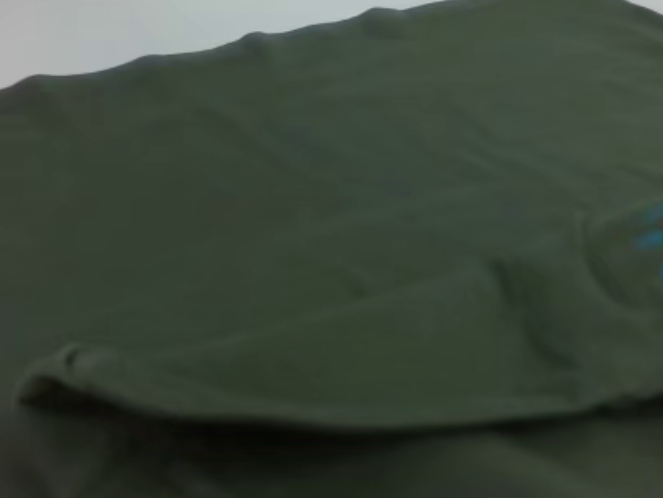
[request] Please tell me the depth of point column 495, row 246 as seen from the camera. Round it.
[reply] 0.40 m
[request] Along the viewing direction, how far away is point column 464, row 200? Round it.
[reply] 0.43 m
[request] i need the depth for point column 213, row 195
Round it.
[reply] 0.43 m
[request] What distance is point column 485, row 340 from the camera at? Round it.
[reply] 0.34 m
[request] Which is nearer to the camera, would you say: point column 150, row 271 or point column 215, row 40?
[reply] Point column 150, row 271
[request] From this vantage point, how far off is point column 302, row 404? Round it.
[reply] 0.30 m
